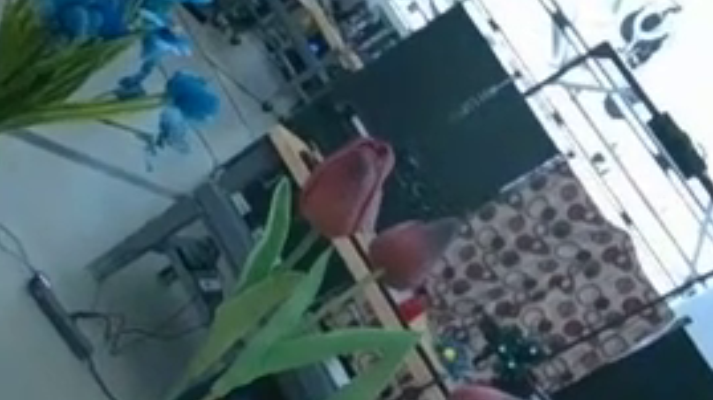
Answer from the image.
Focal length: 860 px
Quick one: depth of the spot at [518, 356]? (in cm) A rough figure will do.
309
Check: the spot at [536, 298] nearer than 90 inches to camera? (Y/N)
N
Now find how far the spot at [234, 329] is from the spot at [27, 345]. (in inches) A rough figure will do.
80
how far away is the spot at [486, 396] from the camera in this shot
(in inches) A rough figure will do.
15
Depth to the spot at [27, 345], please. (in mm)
2220
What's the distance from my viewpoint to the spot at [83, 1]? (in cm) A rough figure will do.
42
